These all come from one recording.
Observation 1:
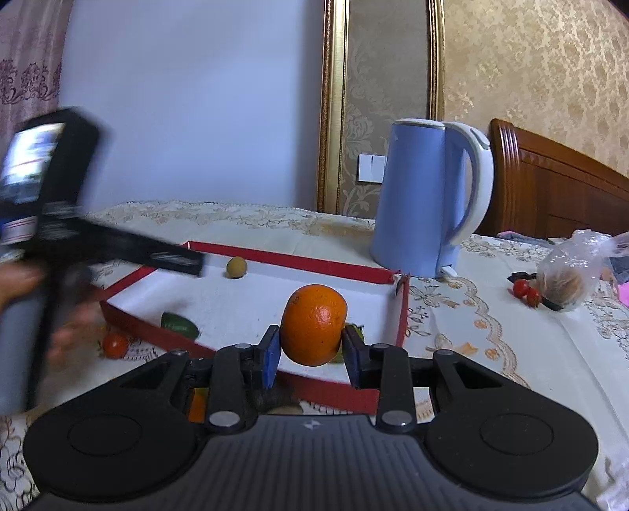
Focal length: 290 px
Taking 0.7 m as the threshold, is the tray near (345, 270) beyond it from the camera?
No.

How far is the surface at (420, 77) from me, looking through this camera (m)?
The surface at (420, 77) sits about 0.787 m away.

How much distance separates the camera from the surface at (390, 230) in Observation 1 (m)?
It's 0.433 m away.

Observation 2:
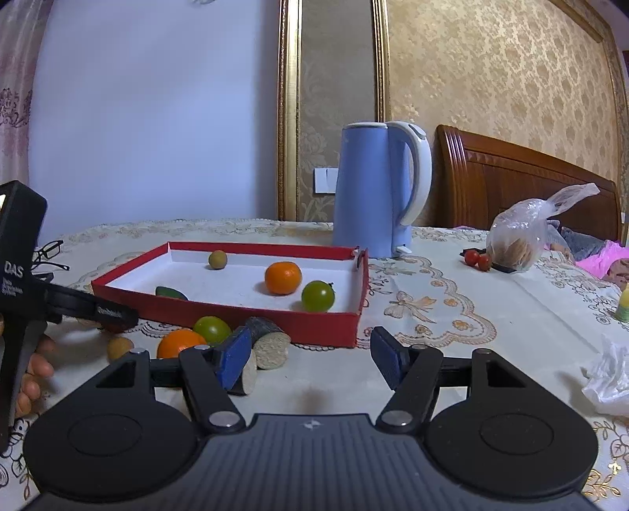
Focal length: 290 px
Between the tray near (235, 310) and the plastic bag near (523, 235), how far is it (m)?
About 0.436 m.

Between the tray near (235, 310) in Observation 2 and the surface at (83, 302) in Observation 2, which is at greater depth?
I'd go with the tray near (235, 310) in Observation 2.

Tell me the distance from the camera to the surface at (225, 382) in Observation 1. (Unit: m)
About 0.072 m.

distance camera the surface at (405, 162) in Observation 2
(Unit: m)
0.456 m or so.

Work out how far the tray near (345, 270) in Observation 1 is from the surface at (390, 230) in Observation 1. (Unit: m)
They're about 0.114 m apart.

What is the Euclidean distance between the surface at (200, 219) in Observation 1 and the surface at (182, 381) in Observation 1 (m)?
Roughly 0.620 m.

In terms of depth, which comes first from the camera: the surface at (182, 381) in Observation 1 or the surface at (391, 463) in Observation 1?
Looks like the surface at (391, 463) in Observation 1.

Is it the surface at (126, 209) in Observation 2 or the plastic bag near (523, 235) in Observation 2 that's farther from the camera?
the surface at (126, 209) in Observation 2

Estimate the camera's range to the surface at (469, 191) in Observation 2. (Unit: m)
It's 1.021 m away.

